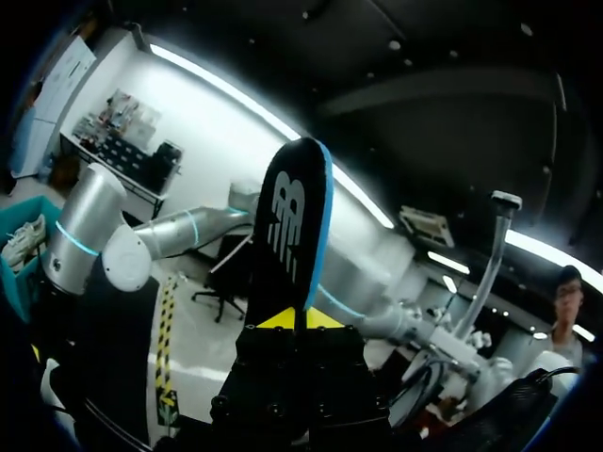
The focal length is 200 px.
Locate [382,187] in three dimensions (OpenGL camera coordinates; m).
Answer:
(1.589, 0.885, -3.734)

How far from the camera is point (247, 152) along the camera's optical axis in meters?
2.809

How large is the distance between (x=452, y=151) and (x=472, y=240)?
2.115 m

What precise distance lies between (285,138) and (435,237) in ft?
11.054

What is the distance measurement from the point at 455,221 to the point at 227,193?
394.3cm

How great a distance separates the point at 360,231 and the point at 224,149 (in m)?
3.192

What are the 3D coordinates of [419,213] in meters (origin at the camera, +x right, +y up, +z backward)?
(2.005, 0.316, -3.005)

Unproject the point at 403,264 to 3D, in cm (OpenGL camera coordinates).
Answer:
(255.5, -82.9, -456.9)

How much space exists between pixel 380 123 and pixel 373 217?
2311 millimetres

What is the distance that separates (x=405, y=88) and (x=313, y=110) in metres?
1.642

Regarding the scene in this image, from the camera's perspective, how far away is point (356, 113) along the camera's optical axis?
2.639 m

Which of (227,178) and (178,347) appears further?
(227,178)

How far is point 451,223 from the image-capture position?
2786 mm

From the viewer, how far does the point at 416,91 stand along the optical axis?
129.5 centimetres

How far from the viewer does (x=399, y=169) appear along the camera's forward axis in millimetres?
3230

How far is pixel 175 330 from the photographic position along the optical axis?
130.1 cm

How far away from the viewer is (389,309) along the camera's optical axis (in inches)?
16.36

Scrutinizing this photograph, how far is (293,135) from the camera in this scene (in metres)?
2.716

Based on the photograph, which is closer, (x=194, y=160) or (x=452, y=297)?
(x=194, y=160)

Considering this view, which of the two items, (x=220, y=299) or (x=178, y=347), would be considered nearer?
(x=178, y=347)

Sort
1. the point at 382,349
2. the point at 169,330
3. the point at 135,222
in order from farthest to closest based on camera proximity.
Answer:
the point at 382,349 > the point at 135,222 > the point at 169,330

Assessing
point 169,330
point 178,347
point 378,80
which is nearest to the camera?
point 178,347

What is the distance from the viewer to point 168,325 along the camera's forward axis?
1.298 m
